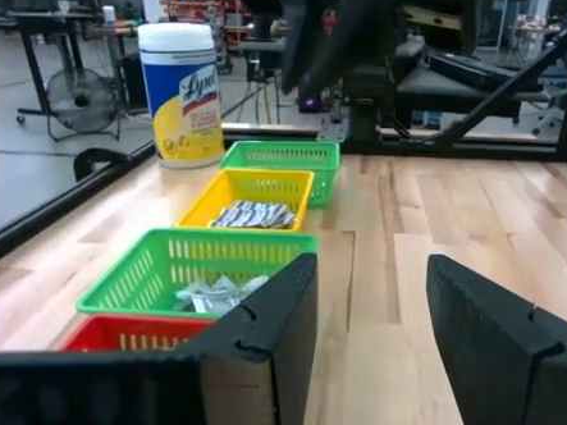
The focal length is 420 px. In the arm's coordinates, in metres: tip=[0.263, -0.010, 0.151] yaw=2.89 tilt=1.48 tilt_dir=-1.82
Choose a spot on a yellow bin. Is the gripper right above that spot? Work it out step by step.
Yellow bin: at (250, 215)
Spot straight below the gripper: below the picture
Offset right in the picture ≈ -0.113 m
Offset up in the picture ≈ 0.349 m
Picture right, in the arm's axes = (cos(yaw), sin(yaw)) = (cos(2.89), sin(2.89)) = (-0.969, 0.249)
Picture up, in the arm's axes = (-sin(yaw), cos(yaw)) = (-0.249, -0.969)
Move = offset right · picture right + offset up · picture up = -0.113 · (-0.969, 0.249) + 0.349 · (-0.249, -0.969) = (0.023, -0.366) m
New position = tip + move = (0.263, -0.010) + (0.023, -0.366) = (0.286, -0.376) m
Distance to move = √(0.023² + (-0.366)²) = 0.367 m
Lined up (within 0.02 m)? 0.367 ≥ 0.02, so no
